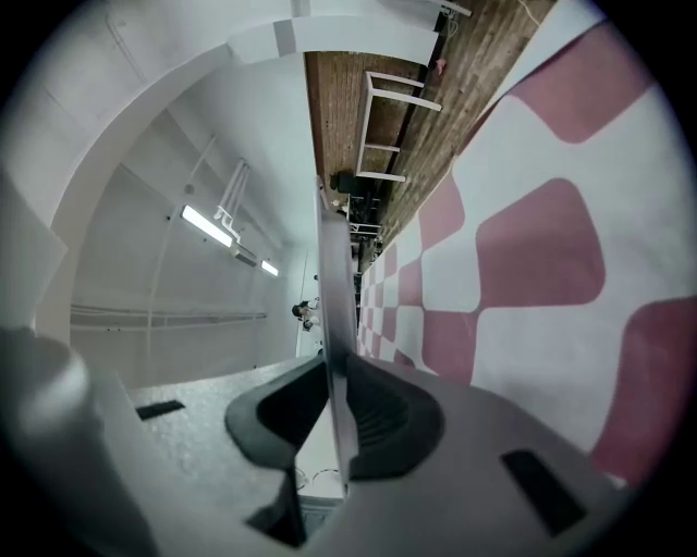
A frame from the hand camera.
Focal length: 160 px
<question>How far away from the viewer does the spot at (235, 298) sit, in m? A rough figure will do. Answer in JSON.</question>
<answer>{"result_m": 3.9}</answer>
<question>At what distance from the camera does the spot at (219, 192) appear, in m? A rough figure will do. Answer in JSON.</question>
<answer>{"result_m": 2.5}</answer>
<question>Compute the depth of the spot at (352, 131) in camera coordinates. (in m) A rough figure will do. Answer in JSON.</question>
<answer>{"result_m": 2.1}</answer>
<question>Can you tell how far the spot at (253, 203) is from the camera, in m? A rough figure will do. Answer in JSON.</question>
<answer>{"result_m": 3.7}</answer>
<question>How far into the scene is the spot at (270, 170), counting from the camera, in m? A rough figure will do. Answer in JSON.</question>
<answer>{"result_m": 2.8}</answer>
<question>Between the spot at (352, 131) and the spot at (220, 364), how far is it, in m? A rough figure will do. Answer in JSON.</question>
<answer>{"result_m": 5.6}</answer>
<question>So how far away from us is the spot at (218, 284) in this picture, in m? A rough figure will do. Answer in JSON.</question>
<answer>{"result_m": 3.2}</answer>
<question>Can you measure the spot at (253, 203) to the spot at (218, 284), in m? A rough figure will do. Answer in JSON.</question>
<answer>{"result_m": 2.2}</answer>
